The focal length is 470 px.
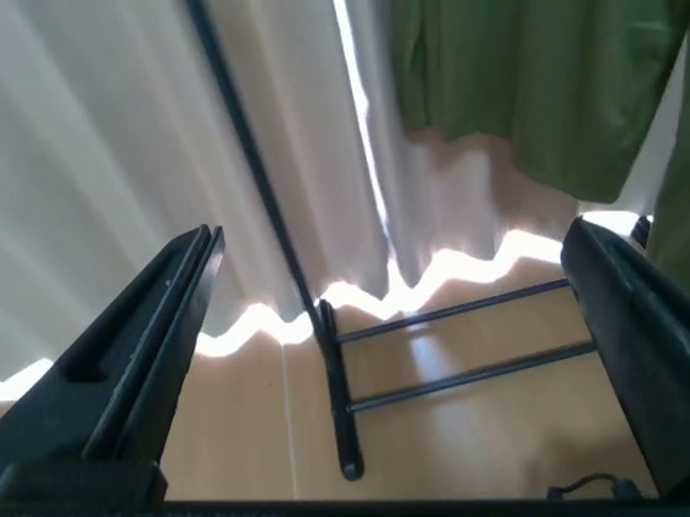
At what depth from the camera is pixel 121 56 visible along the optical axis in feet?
2.131

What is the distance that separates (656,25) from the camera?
0.440 meters

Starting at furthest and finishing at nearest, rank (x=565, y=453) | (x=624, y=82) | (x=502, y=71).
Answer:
(x=565, y=453) > (x=502, y=71) > (x=624, y=82)

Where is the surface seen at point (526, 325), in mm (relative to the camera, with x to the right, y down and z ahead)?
(351, 129, 911)

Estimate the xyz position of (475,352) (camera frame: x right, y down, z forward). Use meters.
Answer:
(0.246, 0.179, 0.897)

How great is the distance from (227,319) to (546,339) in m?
0.653

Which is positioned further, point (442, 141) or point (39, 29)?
point (442, 141)

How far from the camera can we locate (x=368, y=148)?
0.772 m

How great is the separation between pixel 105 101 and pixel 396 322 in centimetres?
63.9

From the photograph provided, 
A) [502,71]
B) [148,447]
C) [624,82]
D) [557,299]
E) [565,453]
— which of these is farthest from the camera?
[557,299]

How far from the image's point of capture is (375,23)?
0.629 m

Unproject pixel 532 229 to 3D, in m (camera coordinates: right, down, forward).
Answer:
(0.387, -0.062, 0.973)

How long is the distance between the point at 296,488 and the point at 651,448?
2.580 ft

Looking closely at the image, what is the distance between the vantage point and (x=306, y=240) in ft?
3.074

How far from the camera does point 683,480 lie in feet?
0.331

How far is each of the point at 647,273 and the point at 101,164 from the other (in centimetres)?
76.2

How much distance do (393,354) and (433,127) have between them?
0.437m

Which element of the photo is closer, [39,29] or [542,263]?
[39,29]

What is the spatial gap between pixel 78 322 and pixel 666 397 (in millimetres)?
1040

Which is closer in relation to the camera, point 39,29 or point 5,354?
point 39,29

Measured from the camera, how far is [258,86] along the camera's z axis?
2.340ft

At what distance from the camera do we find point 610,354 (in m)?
0.132

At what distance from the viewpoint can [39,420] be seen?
0.307 feet
